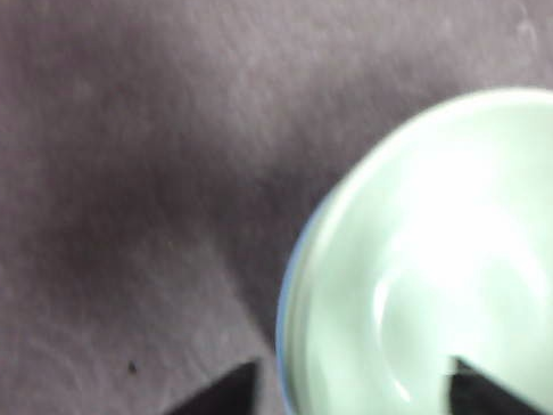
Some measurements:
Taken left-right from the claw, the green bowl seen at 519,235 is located 0.07 m to the right.
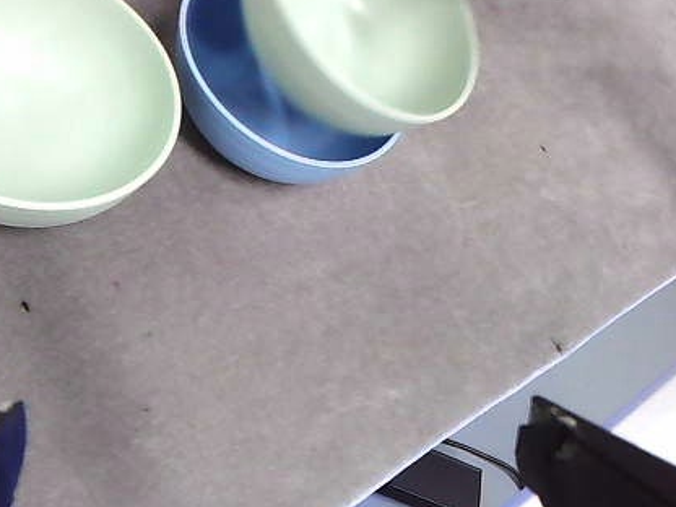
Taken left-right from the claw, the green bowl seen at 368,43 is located 0.05 m to the right.
